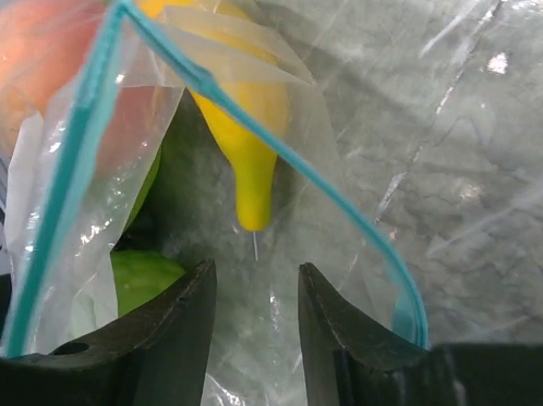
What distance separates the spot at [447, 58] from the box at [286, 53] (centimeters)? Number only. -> Not found.
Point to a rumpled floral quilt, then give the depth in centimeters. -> No rumpled floral quilt in view.
Find the distance between the spot at [276, 337] and the camera. Use centimeters. Number only. -> 20.0
